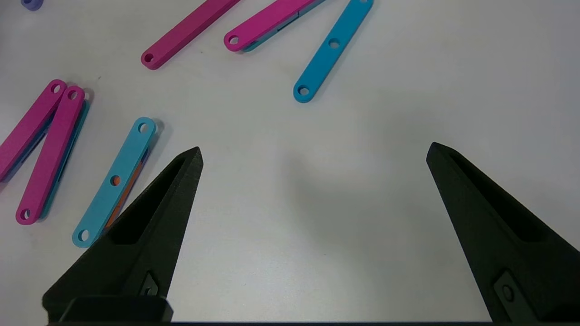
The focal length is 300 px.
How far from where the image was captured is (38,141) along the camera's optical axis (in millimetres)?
275

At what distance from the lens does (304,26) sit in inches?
10.56

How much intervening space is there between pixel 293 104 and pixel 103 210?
18.1 cm

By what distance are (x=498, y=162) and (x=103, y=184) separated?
0.317m

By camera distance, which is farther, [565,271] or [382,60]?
[382,60]

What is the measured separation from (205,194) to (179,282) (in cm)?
7.2

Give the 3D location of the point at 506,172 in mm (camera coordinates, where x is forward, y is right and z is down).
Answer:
(221, 162, 4)

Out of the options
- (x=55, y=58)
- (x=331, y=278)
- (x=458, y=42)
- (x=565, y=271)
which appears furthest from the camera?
(x=55, y=58)

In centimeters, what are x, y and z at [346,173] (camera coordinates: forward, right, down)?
(23.5, 4.3, 0.5)

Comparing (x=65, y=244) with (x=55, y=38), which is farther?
(x=55, y=38)

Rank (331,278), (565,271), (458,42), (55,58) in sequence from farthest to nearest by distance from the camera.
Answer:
1. (55,58)
2. (458,42)
3. (331,278)
4. (565,271)

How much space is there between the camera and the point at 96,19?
299 millimetres

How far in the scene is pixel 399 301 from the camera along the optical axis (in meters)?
0.210

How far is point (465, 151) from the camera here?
0.228 meters

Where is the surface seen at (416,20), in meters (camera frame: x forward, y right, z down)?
(0.256, 0.108, -0.128)

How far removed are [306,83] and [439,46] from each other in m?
0.118

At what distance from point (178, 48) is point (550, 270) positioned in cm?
29.8

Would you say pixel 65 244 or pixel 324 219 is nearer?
pixel 324 219

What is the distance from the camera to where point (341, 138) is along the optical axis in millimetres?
242

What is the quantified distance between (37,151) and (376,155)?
1.011 feet

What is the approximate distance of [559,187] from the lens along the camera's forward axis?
8.44 inches

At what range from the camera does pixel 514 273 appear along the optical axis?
0.073 m

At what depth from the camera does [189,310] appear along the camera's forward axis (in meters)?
0.227
